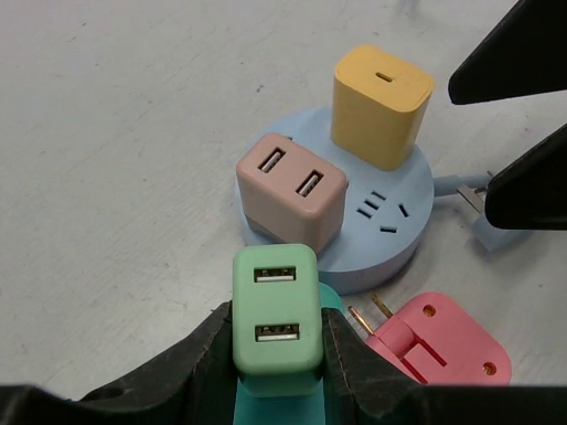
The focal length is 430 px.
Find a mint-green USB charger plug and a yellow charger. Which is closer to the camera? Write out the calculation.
Mint-green USB charger plug: at (278, 347), depth ~ 11.9 cm
Yellow charger: at (381, 91), depth ~ 18.6 cm
Comparison: 11.9 < 18.6
Closer to the camera: mint-green USB charger plug
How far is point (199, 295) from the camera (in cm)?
22.4
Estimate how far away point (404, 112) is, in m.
0.18
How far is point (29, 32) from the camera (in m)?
0.31
